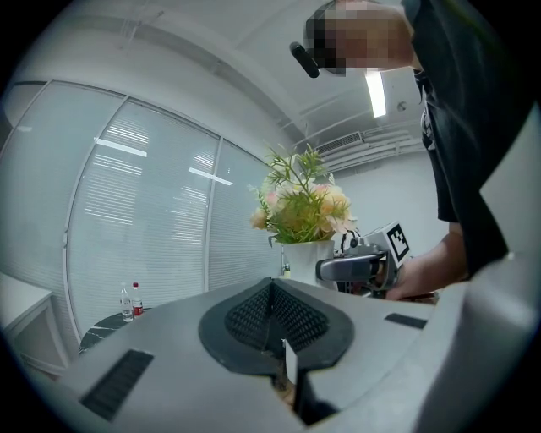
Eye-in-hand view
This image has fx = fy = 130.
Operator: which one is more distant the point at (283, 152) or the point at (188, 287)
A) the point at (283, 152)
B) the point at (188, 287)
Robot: A
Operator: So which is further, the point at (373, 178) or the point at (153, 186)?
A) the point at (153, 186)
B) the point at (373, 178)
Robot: B
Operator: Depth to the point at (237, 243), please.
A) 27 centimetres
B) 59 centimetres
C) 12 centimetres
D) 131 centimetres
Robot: D
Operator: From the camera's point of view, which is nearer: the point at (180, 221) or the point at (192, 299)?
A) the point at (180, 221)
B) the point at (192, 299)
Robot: B
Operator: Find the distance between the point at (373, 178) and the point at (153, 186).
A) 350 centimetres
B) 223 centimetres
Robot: A
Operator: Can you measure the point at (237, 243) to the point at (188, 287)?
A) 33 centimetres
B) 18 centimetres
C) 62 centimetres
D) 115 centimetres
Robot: C
